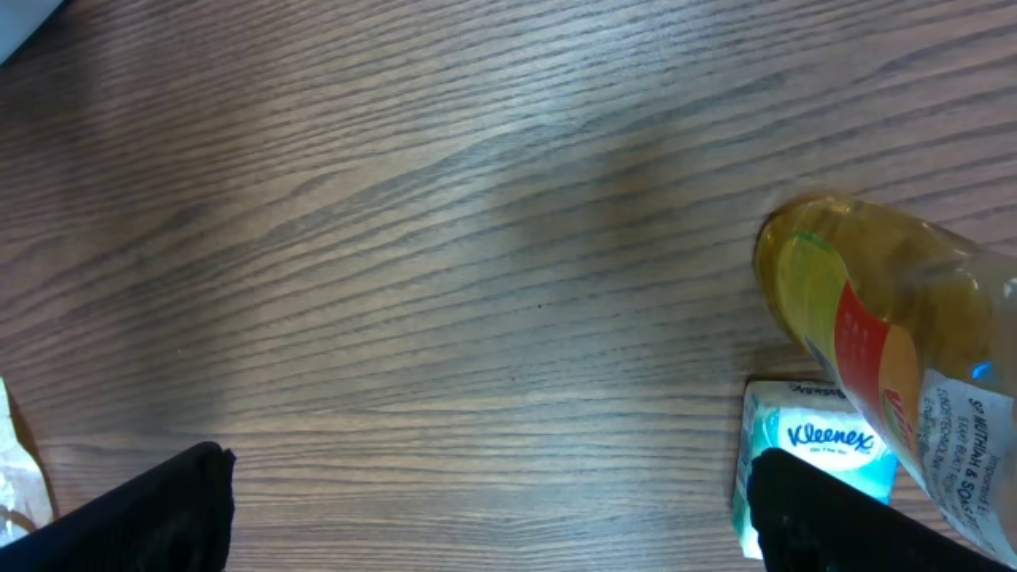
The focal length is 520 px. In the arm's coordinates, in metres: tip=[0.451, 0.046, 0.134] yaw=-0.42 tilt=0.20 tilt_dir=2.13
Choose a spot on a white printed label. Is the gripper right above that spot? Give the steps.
White printed label: at (965, 434)
Going straight down, the gripper lands at: (560, 266)
Error right in the image ~ 0.083 m
Error up in the image ~ 0.008 m (measured in the arm's xy plane; from this camera angle, the point appears below the landing spot)
Image right, in the arm's axes = (cos(yaw), sin(yaw)) = (cos(-0.42), sin(-0.42)) = (0.913, -0.408)
Image up, in the arm's axes = (-sin(yaw), cos(yaw)) = (0.408, 0.913)
Move = error right * image right + error up * image up = 0.083 * (0.913, -0.408) + 0.008 * (0.408, 0.913) = (0.079, -0.027) m
Goal = tip + move = (0.451, 0.046) + (0.079, -0.027) = (0.530, 0.019) m
Length of the move = sqrt(0.079**2 + (-0.027)**2) = 0.083 m
Lined up (within 0.02 m)? 0.083 >= 0.02, so no
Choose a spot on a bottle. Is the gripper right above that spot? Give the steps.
Bottle: at (892, 296)
Going straight down, the gripper lands at: (560, 266)
Error right in the image ~ 0.083 m
Error up in the image ~ 0.024 m (measured in the arm's xy plane; from this camera angle, the point appears below the landing spot)
Image right, in the arm's axes = (cos(yaw), sin(yaw)) = (cos(-0.42), sin(-0.42)) = (0.913, -0.408)
Image up, in the arm's axes = (-sin(yaw), cos(yaw)) = (0.408, 0.913)
Move = error right * image right + error up * image up = 0.083 * (0.913, -0.408) + 0.024 * (0.408, 0.913) = (0.086, -0.012) m
Goal = tip + move = (0.451, 0.046) + (0.086, -0.012) = (0.537, 0.034) m
Length of the move = sqrt(0.086**2 + (-0.012)**2) = 0.087 m
Lined up (within 0.02 m)? 0.087 >= 0.02, so no
